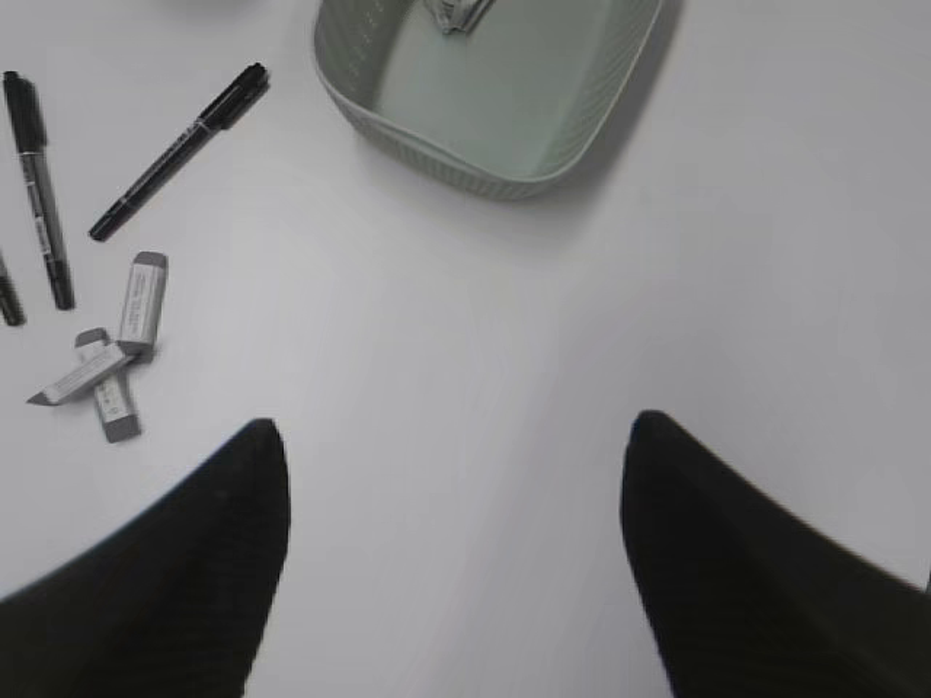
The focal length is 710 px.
During a right-to-left gripper sweep in the camera's view, is the black pen @ x=248, y=87 reached before or after the gripper's present spot?
=> After.
If the photo were rotated 90 degrees clockwise, which would be further left: the eraser @ x=150, y=265 or the black pen @ x=248, y=87?
=> The eraser.
Which edge of the image, right or left, is the gripper closer to than the eraser @ x=150, y=265 is?
=> Right.
